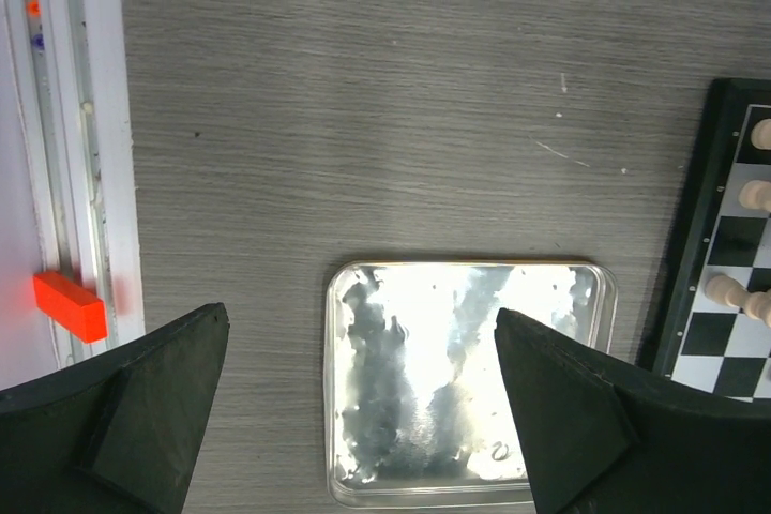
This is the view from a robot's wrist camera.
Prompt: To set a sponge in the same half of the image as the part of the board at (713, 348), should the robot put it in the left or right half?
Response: Right.

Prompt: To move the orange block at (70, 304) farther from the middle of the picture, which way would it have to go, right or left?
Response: Left.

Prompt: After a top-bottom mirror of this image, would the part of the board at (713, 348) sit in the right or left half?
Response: Right.

